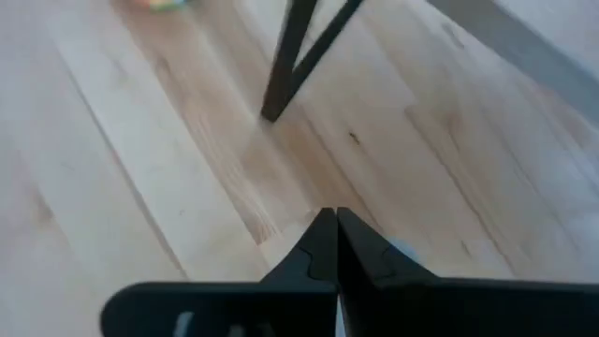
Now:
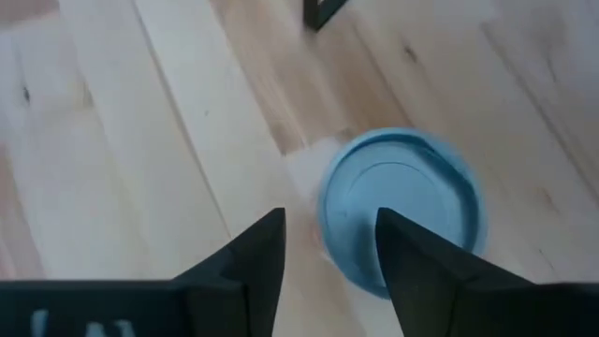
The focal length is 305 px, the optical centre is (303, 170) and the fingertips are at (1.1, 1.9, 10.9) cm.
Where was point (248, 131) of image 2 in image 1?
[223, 226]
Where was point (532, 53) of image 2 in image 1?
[443, 133]
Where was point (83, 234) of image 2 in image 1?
out of view
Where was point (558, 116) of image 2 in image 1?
[468, 186]
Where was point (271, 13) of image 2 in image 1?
[230, 106]
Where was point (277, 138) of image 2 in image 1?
[251, 229]
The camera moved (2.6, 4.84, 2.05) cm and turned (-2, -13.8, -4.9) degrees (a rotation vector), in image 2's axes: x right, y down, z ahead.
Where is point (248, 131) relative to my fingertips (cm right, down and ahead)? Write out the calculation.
Match in image 1: (223, 226)
Lens distortion: small
With the camera's turn undone = (223, 226) rotated by (2, 13.8, 4.9) degrees = (295, 210)
Parallax in y = 210 − 131 = 79 px
Pixels from centre = 210 − 170 = 40 px
Depth = (focal length × move down − pixels from centre × move ahead) ÷ parallax = (305 × 4.84 − 40 × 2.05) ÷ 79 = (1476.2 − 82) ÷ 79 = 1394.2 ÷ 79 = 17.6 cm
Right of the camera = (x − centre x) × depth ÷ focal length = (248 − 303) × 17.6 ÷ 305 = -3.2 cm
Down from the camera = (y − centre y) × depth ÷ focal length = (131 − 170) × 17.6 ÷ 305 = -2.3 cm
Offset = (right, down, depth) − fingertips = (-3.2, -2.3, 17.6) − (1.1, 1.9, 10.9) = (-4.3, -4.2, 6.7) cm
Between the fingers? no
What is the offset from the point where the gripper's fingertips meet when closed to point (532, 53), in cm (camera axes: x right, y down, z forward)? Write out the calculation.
Match in image 1: (443, 133)
Lens distortion: small
With the camera's turn undone = (443, 133) rotated by (2, 13.8, 4.9) degrees = (550, 133)
Parallax in y = 133 − 53 = 80 px
Pixels from centre = 133 − 170 = -37 px
Depth = (focal length × move down − pixels from centre × move ahead) ÷ parallax = (305 × 4.84 − (-37) × 2.05) ÷ 80 = (1476.2 − (-75.85)) ÷ 80 = 1552.05 ÷ 80 = 19.4 cm
Right of the camera ≈ 14.7 cm
Down from the camera ≈ -7.6 cm
Offset = (right, down, depth) − fingertips = (14.7, -7.6, 19.4) − (1.1, 1.9, 10.9) = (13.6, -9.5, 8.5) cm
Between the fingers? no
